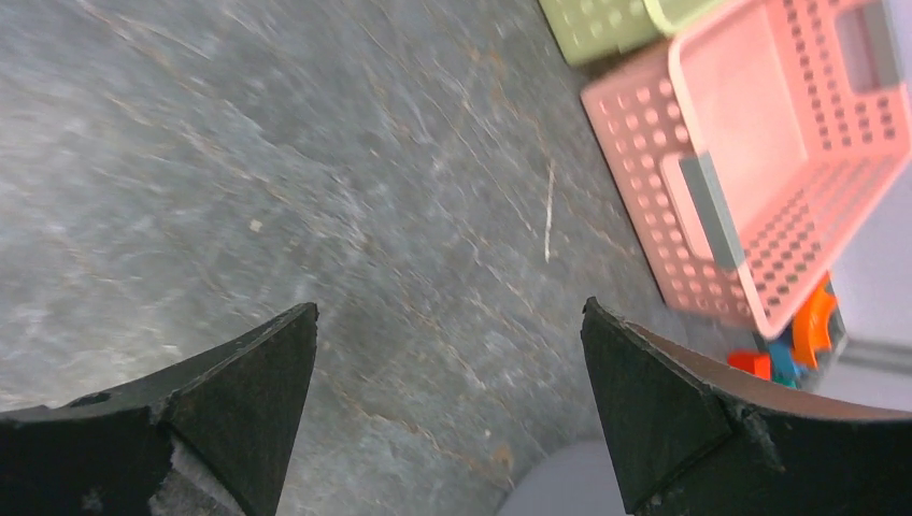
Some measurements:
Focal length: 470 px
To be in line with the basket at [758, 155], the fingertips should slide 29.2 centimeters to the right.
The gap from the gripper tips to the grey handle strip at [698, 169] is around 20.2 centimeters.
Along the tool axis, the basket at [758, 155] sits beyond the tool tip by 27.3 centimeters.
